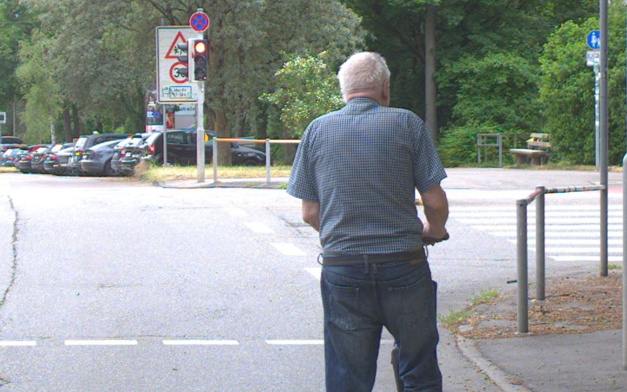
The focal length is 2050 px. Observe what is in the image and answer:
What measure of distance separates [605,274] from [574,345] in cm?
614

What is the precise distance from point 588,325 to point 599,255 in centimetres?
757

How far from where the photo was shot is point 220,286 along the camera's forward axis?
18.8 meters

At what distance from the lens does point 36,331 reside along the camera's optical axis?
49.2 ft

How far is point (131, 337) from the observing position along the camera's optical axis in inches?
580

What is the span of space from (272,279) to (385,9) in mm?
44858

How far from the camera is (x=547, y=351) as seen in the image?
13947 millimetres

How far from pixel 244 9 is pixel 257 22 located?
0.56 metres

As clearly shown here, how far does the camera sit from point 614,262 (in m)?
22.2

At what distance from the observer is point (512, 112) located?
59986 millimetres

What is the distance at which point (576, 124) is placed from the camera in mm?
48906

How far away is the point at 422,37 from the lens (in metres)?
64.0

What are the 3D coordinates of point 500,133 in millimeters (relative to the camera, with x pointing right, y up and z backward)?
(5394, 1807, -59101)

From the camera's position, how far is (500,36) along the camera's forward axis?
202ft

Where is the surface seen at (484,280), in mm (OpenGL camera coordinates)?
(1657, -812, -19898)

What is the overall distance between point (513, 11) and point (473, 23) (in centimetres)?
249

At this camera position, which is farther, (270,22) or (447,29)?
(447,29)

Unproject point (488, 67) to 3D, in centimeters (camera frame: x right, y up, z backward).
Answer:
(517, 377, -6069)

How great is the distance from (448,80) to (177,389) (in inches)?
2011
